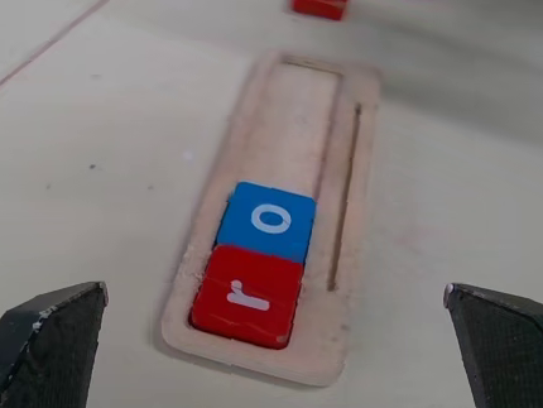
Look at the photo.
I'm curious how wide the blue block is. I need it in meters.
about 0.029m
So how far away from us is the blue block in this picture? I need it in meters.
about 0.170m
